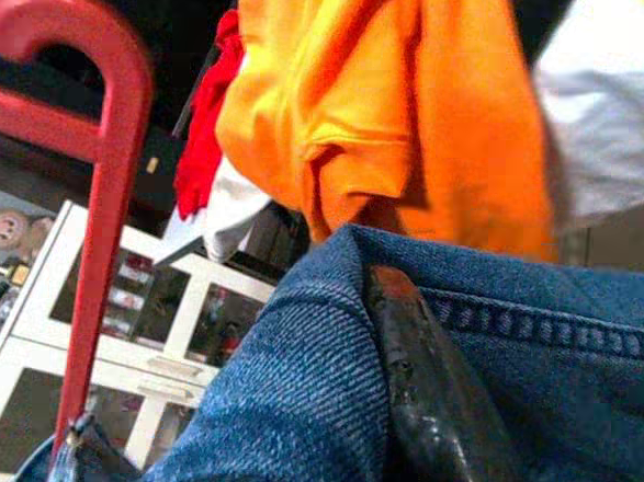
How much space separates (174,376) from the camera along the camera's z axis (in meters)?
1.275

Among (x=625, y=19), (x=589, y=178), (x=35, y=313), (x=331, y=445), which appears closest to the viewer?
(x=331, y=445)

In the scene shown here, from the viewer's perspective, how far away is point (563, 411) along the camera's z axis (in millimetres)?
119

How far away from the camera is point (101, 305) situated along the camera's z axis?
17.3 cm

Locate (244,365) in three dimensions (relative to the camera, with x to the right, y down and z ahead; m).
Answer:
(-0.012, 0.019, 0.068)

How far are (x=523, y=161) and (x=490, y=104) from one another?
0.115 feet

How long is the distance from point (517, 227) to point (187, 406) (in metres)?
1.268

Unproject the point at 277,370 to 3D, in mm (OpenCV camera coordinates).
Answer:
(-7, 19, 64)

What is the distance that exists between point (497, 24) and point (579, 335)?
144 millimetres

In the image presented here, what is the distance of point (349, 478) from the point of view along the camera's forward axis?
0.055 metres

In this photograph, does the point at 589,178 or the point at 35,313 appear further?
the point at 35,313

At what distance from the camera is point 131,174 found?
0.144 metres

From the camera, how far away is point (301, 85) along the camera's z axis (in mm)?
241

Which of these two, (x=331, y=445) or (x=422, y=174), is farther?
(x=422, y=174)

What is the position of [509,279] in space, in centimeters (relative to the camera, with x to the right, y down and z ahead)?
(4.9, 1.0, 11.7)

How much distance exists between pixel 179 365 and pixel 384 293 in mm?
1331

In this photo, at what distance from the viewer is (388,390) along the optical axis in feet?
0.213

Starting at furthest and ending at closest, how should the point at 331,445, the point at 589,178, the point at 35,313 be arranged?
the point at 35,313
the point at 589,178
the point at 331,445

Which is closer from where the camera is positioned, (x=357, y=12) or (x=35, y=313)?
(x=357, y=12)

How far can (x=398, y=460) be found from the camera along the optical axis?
61 mm

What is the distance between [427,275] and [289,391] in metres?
0.060

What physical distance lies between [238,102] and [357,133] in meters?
0.126

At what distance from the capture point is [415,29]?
0.210 m
